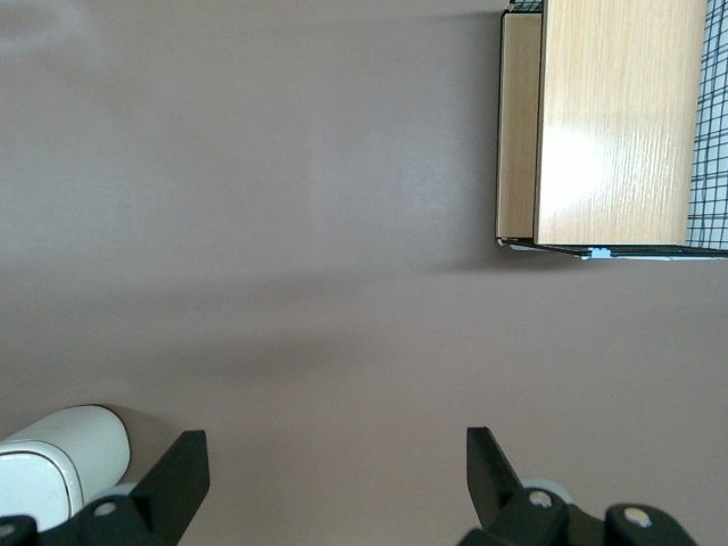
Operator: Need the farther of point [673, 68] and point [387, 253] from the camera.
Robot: point [387, 253]
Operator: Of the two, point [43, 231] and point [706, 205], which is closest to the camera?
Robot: point [706, 205]
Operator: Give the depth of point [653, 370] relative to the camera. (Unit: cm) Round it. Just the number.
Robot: 63
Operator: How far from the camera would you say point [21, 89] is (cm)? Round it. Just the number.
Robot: 59
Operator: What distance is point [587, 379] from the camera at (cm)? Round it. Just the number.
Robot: 63
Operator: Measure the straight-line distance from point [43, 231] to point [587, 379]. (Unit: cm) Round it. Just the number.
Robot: 80
